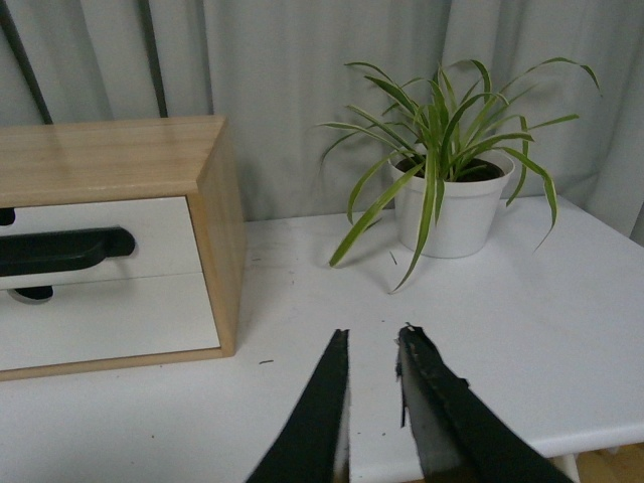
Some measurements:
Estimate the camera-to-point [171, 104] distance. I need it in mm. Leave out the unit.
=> 590
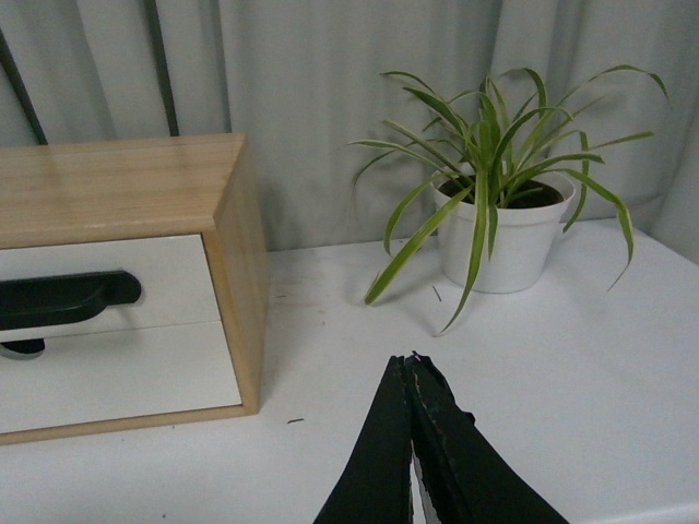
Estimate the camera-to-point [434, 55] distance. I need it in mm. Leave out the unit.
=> 567
